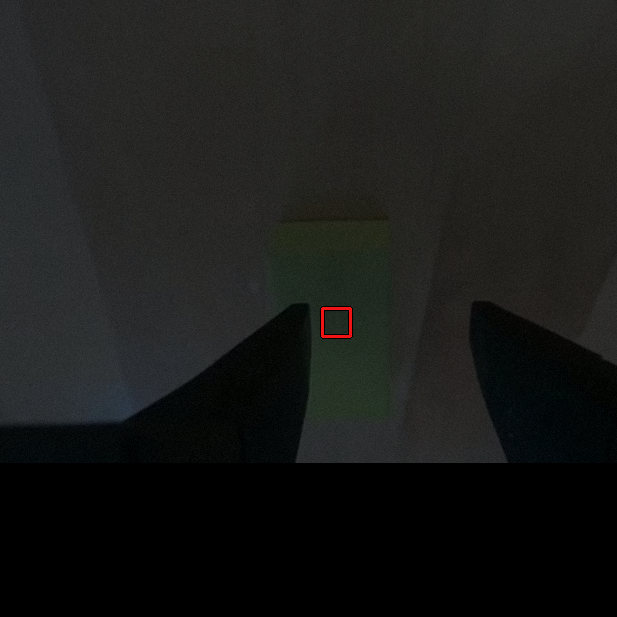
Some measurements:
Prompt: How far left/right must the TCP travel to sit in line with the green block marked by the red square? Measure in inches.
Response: Left by 0.5 in.

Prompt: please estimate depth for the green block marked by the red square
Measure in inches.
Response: Roughly 4.4 in.

